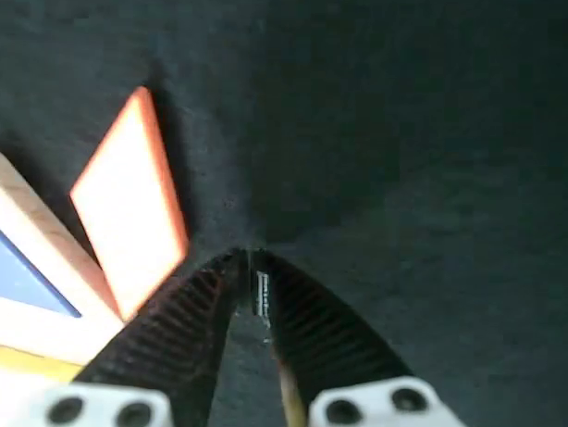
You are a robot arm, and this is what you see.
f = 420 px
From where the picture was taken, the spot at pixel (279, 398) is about 17.7 centimeters away.
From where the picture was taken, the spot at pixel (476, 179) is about 11.6 centimeters away.
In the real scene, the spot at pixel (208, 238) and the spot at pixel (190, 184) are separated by 1.9 centimeters, point to point.
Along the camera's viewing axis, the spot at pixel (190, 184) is 11.7 centimeters out.
